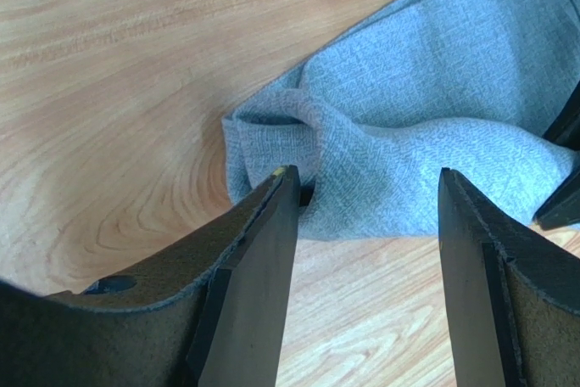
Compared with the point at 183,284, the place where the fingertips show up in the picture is higher.
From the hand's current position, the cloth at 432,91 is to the right.
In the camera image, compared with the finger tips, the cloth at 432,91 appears higher.
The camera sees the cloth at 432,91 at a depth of 25.4 centimeters.
